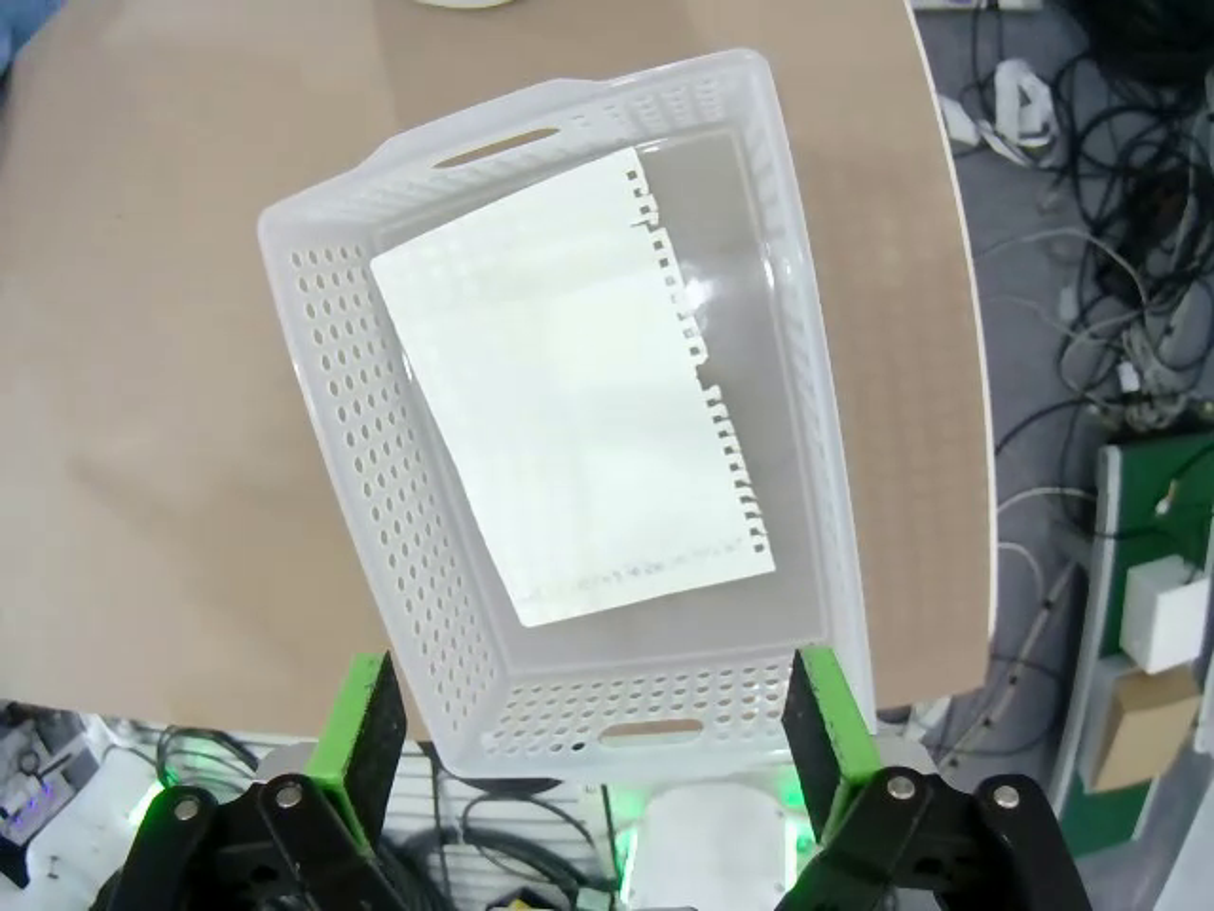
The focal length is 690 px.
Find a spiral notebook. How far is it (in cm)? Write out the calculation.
Location: (554, 350)
Edge pixels: (501, 200), (644, 598)
Size in the image = sqrt((644 - 501)**2 + (598 - 200)**2) = 423 px
Physical size ~ 21.2 cm
Distance from the camera = focal length * physical size / size in the image = 690 * 21.2 / 423 = 34.6 cm
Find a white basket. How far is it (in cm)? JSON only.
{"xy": [562, 701], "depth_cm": 35.9}
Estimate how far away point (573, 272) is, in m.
0.311
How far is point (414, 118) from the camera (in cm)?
30.1
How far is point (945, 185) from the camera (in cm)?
26.6
